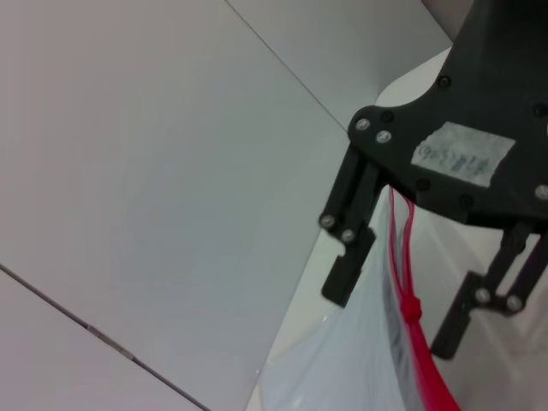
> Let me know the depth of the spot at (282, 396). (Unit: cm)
about 48 centimetres
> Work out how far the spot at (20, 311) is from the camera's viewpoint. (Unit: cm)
about 40 centimetres
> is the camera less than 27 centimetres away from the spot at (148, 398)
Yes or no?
no
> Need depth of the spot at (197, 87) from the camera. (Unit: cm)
about 56 centimetres
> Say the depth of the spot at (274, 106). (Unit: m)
about 0.64 metres
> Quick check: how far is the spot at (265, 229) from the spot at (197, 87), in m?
about 0.17 metres
